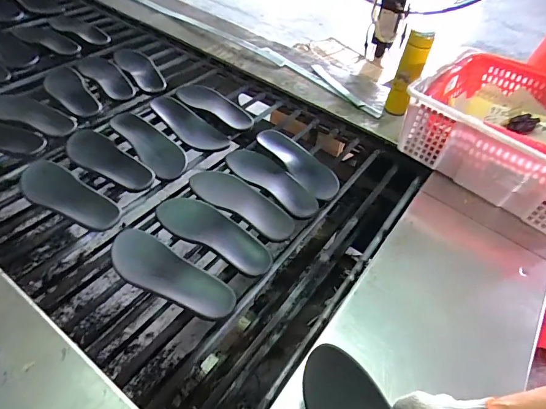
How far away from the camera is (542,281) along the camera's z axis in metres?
0.65

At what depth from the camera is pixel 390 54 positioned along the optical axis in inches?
50.76

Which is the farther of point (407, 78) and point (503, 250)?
point (407, 78)

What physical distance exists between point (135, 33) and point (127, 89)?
0.40m

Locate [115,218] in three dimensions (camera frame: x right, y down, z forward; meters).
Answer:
(-0.308, 0.027, 0.715)

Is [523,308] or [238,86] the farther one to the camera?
[238,86]

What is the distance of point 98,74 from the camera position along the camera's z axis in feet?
3.42

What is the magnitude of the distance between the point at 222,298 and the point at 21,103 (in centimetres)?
77.2

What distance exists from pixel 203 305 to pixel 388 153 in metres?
0.59

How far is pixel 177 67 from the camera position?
3.736 feet

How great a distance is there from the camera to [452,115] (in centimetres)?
70.6

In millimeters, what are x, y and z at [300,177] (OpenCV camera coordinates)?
(65, -62, 810)

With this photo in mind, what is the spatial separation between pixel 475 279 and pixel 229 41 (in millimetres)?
1020

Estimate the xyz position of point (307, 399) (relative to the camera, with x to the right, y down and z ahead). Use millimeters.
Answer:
(47, 263, 473)

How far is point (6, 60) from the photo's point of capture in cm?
107.2

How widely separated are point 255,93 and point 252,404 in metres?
1.01

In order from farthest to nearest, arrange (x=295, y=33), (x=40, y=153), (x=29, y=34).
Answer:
(x=295, y=33)
(x=29, y=34)
(x=40, y=153)

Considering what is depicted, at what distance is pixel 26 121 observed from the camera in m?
0.88

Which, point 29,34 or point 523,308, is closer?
point 523,308

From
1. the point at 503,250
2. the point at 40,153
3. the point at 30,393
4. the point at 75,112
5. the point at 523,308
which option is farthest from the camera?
the point at 75,112

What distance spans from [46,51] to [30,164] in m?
0.50

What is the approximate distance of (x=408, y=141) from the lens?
0.83m

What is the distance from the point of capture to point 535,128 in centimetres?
83.1
